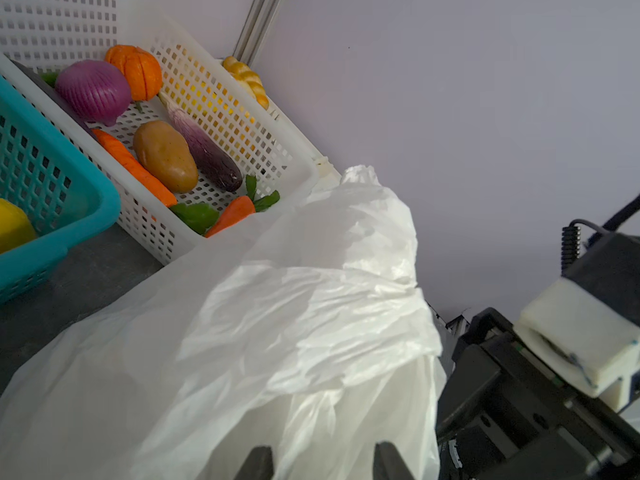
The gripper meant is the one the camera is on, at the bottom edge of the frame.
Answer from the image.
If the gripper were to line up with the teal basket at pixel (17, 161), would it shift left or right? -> Left.
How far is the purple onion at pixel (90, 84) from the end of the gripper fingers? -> 44.5 centimeters.
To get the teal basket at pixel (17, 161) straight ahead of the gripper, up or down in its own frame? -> Up.
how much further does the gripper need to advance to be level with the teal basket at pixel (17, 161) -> 21.4 centimeters.
